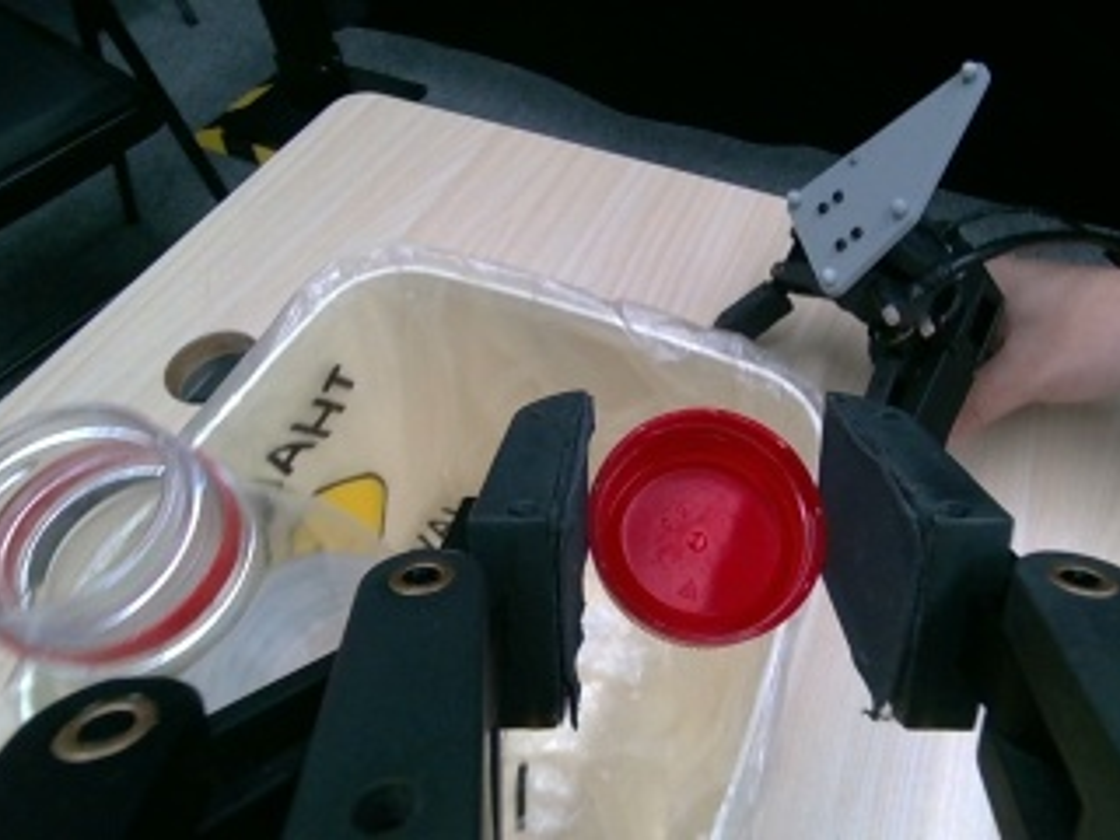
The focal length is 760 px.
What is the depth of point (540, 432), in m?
0.094
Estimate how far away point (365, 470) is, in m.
0.274
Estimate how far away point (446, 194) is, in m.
0.478
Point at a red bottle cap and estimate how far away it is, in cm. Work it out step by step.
Position in the image: (701, 505)
Edge pixels: (696, 409), (717, 643)
Apparent size = sqrt((717 - 696)^2 + (643 - 409)^2) = 235 px
Actual size ≈ 2.9 cm
Depth = focal length * actual size / apparent size = 760 * 2.9 / 235 = 9.4 cm
